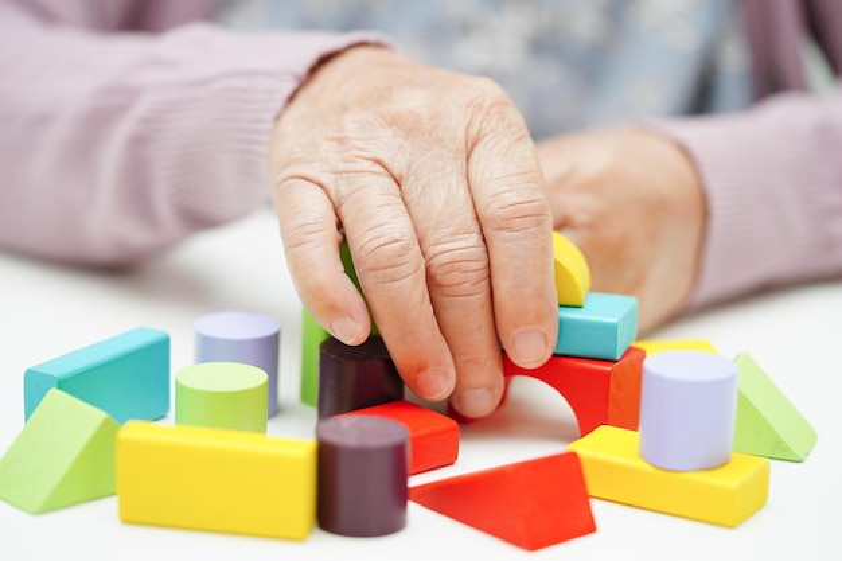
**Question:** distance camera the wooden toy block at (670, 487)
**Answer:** About 0.423 meters

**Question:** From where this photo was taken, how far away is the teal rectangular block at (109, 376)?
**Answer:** About 0.458 meters

